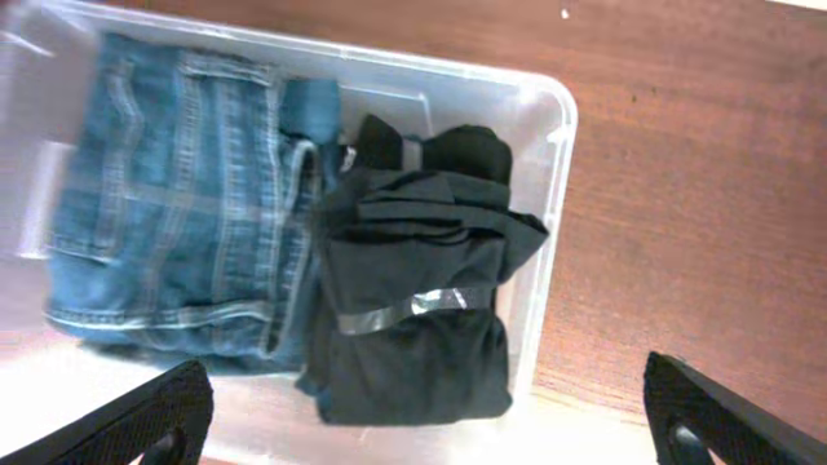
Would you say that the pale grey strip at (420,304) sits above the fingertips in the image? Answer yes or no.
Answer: Yes
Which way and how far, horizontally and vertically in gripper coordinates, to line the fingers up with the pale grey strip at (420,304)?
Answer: 6 mm right, 77 mm down
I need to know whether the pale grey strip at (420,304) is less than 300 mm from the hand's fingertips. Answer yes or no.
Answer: Yes
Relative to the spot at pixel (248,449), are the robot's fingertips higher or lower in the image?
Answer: Higher
